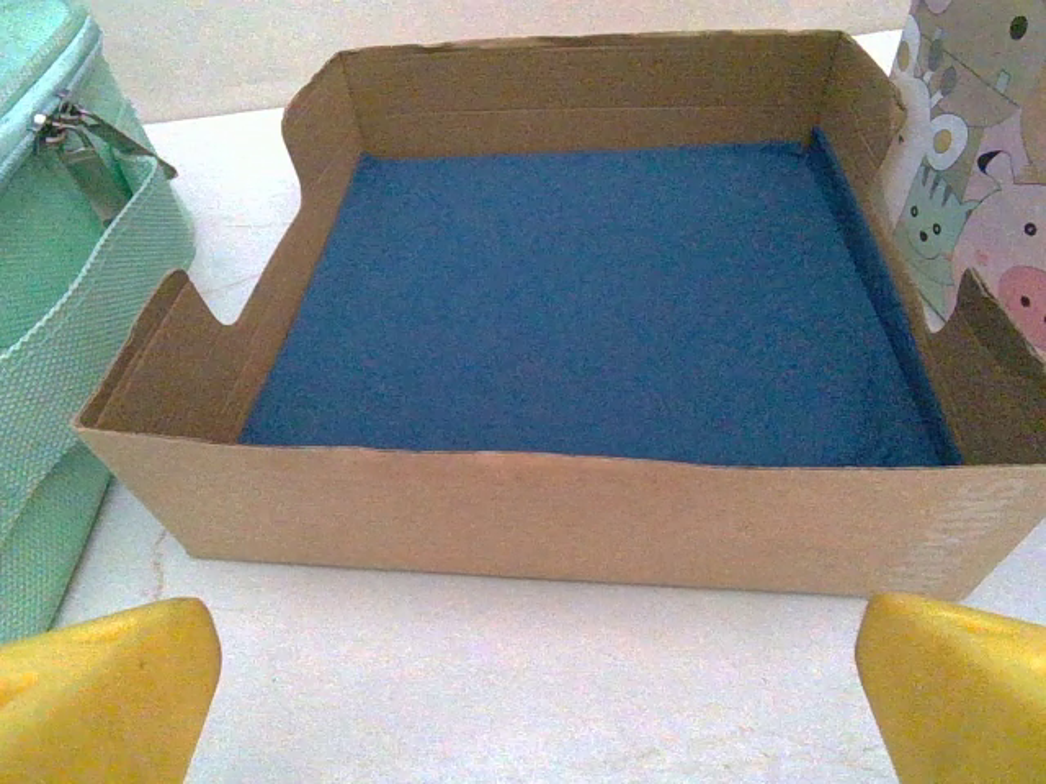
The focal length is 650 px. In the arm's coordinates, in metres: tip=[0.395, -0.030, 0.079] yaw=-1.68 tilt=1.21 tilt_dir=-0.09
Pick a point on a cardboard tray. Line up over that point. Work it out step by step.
Cardboard tray: at (858, 531)
Spot straight below the gripper: (550, 752)
Gap right in the picture ≈ 0.063 m
Gap up in the picture ≈ 0.028 m
Picture right, in the arm's axes = (cos(yaw), sin(yaw)) = (cos(-1.68), sin(-1.68)) = (-0.109, -0.994)
Picture up, in the arm's axes = (-sin(yaw), cos(yaw)) = (0.994, -0.109)
Move = gap right × picture right + gap up × picture up = 0.063 × (-0.109, -0.994) + 0.028 × (0.994, -0.109) = (0.021, -0.066) m
Target = tip + move = (0.395, -0.030) + (0.021, -0.066) = (0.416, -0.096) m
Length of the move = √(0.021² + (-0.066)²) = 0.069 m
Already lined up (within 0.02 m)? 0.069 ≥ 0.02, so no
